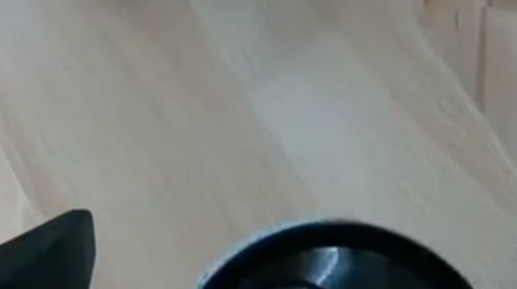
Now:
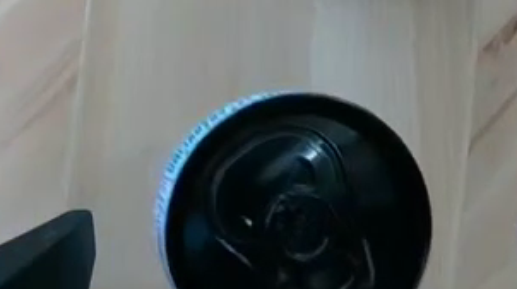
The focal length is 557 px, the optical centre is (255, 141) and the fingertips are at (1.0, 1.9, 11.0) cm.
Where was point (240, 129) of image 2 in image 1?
out of view
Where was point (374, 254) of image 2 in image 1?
out of view
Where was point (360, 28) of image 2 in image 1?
[301, 83]
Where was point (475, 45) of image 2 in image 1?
[411, 20]
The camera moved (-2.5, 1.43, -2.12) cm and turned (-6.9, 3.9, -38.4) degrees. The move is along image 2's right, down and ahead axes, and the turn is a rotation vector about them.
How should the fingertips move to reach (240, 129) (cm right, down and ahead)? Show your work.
In image 1: out of view, so can't triangulate
Estimated depth ~ 10.7 cm
Right of the camera = (x - centre x) * depth / focal length = (240 - 255) * 10.7 / 557 = -0.3 cm
Down from the camera = (y - centre y) * depth / focal length = (129 - 141) * 10.7 / 557 = -0.2 cm
From the fingertips = (right, down, depth) - fingertips = (-0.3, -0.2, 10.7) - (1.0, 1.9, 11.0) = (-1.3, -2.1, -0.3) cm
If I closed now, would that point be between the fingertips? no
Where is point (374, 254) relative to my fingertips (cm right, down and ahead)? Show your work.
In image 1: out of view, so can't triangulate
Estimated depth ~ 11.2 cm
Right of the camera = (x - centre x) * depth / focal length = (374 - 255) * 11.2 / 557 = 2.4 cm
Down from the camera = (y - centre y) * depth / focal length = (254 - 141) * 11.2 / 557 = 2.3 cm
From the fingertips = (right, down, depth) - fingertips = (2.4, 2.3, 11.2) - (1.0, 1.9, 11.0) = (1.4, 0.4, 0.2) cm
If I closed now, would that point be between the fingertips? yes
